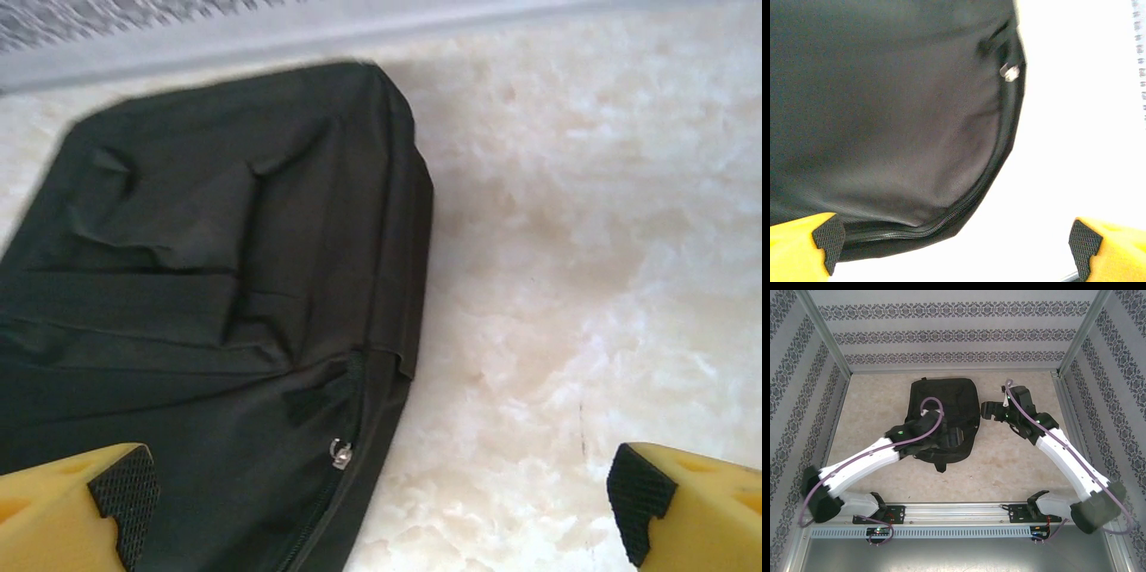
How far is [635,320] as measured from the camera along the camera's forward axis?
0.320m

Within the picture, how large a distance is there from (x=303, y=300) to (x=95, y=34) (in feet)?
1.781

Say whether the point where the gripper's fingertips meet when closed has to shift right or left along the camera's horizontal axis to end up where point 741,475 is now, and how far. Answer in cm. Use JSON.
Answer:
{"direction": "right", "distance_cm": 5.7}

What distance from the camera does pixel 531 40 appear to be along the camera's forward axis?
0.439 metres

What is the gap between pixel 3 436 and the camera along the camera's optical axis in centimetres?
29.1

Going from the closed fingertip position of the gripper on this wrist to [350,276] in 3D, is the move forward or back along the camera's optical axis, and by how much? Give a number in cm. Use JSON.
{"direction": "forward", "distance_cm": 18.2}

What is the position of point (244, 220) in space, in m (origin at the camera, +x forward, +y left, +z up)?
(0.300, 0.087, 0.046)

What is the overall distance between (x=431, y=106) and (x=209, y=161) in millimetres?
215

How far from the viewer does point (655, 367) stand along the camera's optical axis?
305mm

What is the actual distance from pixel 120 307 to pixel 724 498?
0.317 m

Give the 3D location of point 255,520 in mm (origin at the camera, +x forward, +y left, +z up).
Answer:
(250, 68, -123)

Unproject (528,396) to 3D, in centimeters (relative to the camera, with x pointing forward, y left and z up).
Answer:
(32.0, -10.1, -7.2)

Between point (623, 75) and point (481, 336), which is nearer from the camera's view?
point (481, 336)

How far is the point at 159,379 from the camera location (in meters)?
0.280

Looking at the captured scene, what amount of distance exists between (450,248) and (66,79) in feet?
1.965

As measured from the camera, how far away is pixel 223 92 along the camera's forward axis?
0.369 meters

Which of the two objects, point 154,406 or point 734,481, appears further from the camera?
point 154,406

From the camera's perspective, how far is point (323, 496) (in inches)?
9.72

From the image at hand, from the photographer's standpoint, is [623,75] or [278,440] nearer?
[278,440]

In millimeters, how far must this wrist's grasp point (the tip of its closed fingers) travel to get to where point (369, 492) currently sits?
241

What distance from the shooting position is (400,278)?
0.277 metres

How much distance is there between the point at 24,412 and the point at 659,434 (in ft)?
1.321

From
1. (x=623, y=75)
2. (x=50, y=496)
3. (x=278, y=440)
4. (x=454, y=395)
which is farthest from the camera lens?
(x=623, y=75)

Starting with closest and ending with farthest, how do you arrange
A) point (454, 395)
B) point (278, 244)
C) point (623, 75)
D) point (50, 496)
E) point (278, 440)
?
point (50, 496), point (278, 440), point (278, 244), point (454, 395), point (623, 75)

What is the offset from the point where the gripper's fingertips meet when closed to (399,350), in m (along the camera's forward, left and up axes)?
(0.166, -0.009, 0.003)

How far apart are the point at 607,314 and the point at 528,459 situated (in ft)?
0.373

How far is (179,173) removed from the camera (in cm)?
34.6
